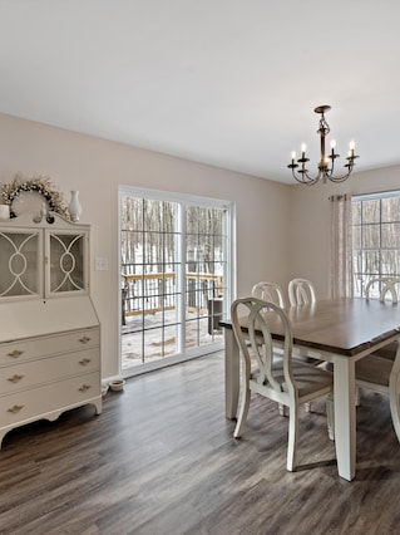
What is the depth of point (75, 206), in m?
3.029
